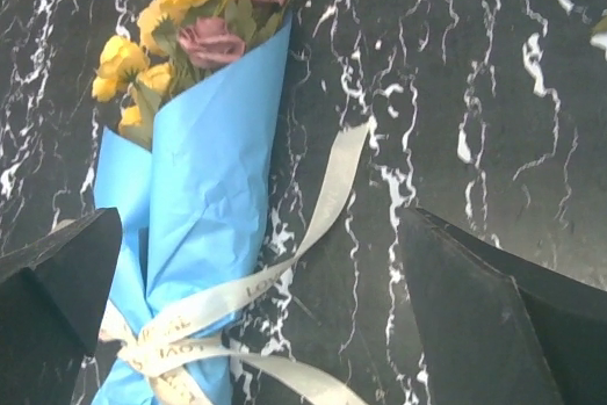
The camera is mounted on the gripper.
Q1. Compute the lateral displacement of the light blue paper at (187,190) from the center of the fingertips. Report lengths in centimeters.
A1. left: 4.7cm

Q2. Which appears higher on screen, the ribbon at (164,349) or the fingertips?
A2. the fingertips

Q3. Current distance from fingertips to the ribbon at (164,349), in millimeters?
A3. ~237mm

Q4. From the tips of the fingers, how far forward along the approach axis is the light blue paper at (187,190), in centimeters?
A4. ~13.2cm

